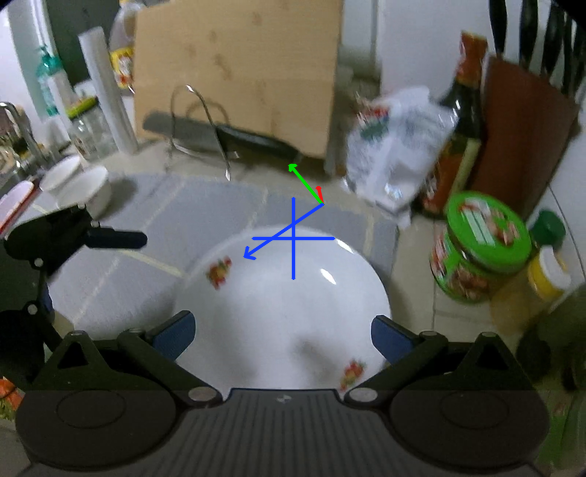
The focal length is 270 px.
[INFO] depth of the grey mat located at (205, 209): 36 cm.
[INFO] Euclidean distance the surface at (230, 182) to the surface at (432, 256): 29 cm.
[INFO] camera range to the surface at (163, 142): 52 cm.
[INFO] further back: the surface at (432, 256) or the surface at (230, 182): The surface at (230, 182).
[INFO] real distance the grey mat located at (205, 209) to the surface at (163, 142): 28 cm.
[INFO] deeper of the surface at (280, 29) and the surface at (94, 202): The surface at (94, 202).
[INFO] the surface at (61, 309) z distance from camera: 27 cm.
